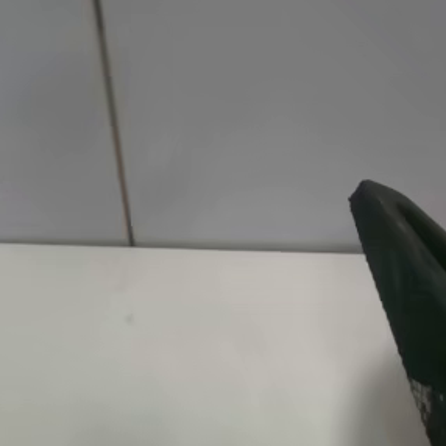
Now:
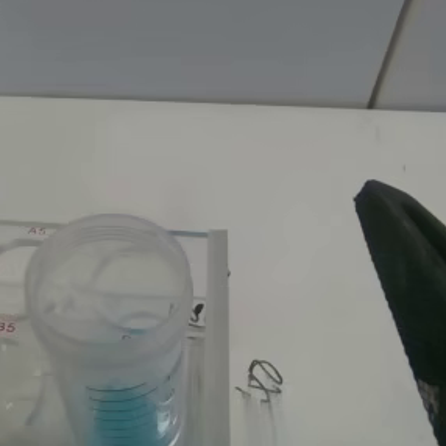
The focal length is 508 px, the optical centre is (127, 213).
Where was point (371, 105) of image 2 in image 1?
[131, 242]
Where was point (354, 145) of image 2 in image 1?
[102, 288]
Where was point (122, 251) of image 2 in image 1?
out of view
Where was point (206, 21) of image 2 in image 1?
out of view
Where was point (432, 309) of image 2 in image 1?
on the gripper
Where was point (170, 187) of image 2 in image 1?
out of view
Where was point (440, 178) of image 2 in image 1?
[162, 325]
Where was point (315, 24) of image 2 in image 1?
[53, 188]
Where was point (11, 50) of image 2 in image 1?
out of view
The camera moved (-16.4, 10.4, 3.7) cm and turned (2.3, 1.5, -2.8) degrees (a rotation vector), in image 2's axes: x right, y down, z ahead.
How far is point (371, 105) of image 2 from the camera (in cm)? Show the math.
Match in image 1: (131, 242)
Lens distortion: small
Without the rotation = (131, 242) rotated by (-2.3, -1.5, 2.8) degrees = (116, 262)
Shift in x = 116 − 371 = -255 px
Pixels from centre = 116 − 127 = -11 px
Depth = (focal length × move right − pixels from centre × move ahead) / shift = (508 × (-16.4) − (-11) × 3.7) / (-255) = (-8331.2 − (-40.7)) / (-255) = -8290.5 / (-255) = 32.5 cm
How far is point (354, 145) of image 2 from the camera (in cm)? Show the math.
Match in image 1: (102, 288)
Lens distortion: small
Without the rotation = (102, 288) rotated by (-2.3, -1.5, 2.8) degrees = (84, 307)
Shift in x = 84 − 354 = -270 px
Pixels from centre = 84 − 127 = -43 px
Depth = (focal length × move right − pixels from centre × move ahead) / shift = (508 × (-16.4) − (-43) × 3.7) / (-270) = (-8331.2 − (-159.1)) / (-270) = -8172.1 / (-270) = 30.3 cm
